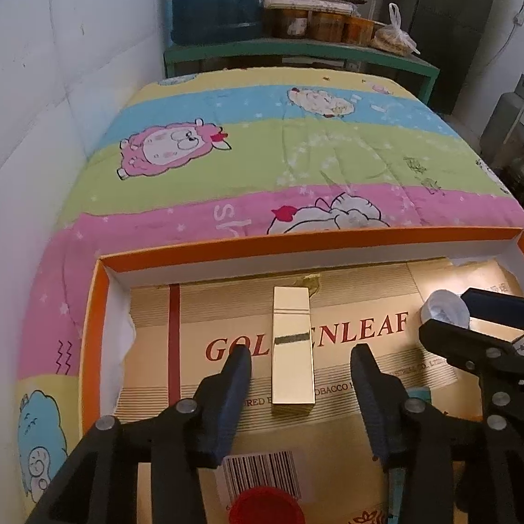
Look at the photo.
How much jaw opening does the gold box located at (292, 348) require, in centimetres? Roughly is fine. Return JSON.
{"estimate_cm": 2}

ok so the flattened tan cardboard sheet located at (352, 325) and the gold box located at (292, 348), which one is further away from the camera in this shot
Return JSON.
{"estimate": "flattened tan cardboard sheet"}

